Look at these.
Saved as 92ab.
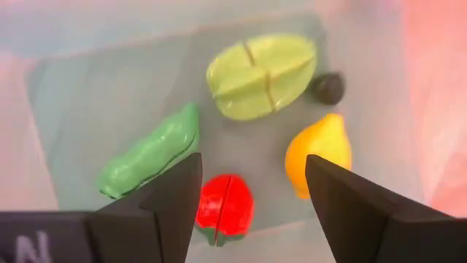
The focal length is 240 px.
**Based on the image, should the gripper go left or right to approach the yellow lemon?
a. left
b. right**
b

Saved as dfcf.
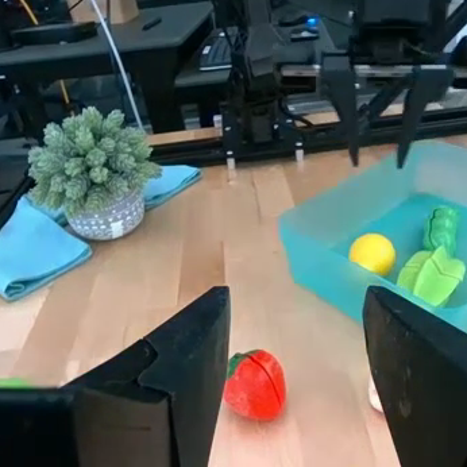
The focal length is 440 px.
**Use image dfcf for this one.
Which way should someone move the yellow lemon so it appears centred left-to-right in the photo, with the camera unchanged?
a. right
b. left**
b

